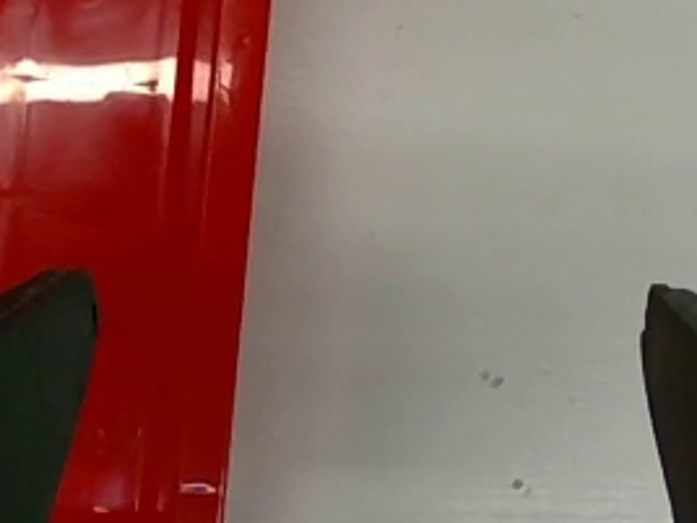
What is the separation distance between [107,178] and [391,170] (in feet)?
0.302

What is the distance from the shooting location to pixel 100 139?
1.055 ft

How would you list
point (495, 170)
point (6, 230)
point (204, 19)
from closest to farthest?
1. point (204, 19)
2. point (6, 230)
3. point (495, 170)

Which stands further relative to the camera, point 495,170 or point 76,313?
point 495,170

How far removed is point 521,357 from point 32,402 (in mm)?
251

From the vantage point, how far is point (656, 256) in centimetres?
36.7

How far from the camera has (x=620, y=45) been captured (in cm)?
35.4

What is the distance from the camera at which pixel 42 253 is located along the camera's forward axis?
323 millimetres

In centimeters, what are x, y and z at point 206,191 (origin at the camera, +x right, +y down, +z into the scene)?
(-3.6, -1.8, 26.0)

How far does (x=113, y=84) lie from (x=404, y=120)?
0.312 feet

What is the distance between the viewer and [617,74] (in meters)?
0.355

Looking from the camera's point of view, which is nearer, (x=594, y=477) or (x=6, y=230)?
(x=6, y=230)

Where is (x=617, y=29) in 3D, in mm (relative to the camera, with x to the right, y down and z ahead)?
(95, -82, 353)

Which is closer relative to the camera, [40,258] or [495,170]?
[40,258]

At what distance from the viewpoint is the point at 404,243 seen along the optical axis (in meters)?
0.348

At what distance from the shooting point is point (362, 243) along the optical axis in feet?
1.131

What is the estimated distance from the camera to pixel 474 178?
0.349 metres

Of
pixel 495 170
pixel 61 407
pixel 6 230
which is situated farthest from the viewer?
pixel 495 170

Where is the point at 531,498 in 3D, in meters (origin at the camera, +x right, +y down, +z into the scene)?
(0.066, 0.084, 0.369)

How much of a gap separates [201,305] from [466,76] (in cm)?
13.4

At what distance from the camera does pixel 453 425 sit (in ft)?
1.180

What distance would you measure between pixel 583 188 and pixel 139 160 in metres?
0.153

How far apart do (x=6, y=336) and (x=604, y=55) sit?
0.277 meters
